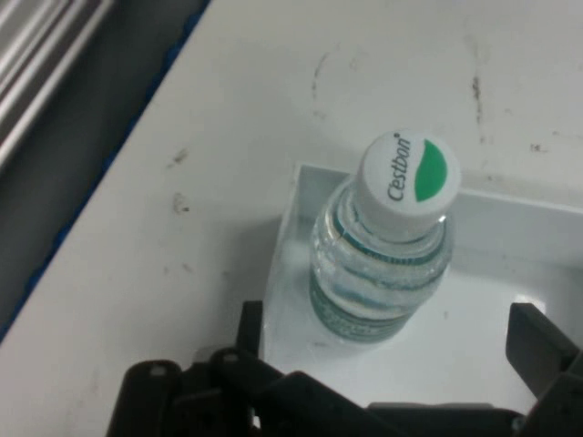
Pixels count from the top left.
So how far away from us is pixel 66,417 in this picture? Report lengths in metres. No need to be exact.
roughly 0.33 meters

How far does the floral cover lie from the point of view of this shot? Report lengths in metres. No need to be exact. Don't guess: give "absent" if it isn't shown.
absent

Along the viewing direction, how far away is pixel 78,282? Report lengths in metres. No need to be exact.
roughly 0.36 meters

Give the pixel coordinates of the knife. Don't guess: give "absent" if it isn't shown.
absent

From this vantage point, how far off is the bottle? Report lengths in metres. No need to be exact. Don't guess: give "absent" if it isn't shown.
roughly 0.24 meters

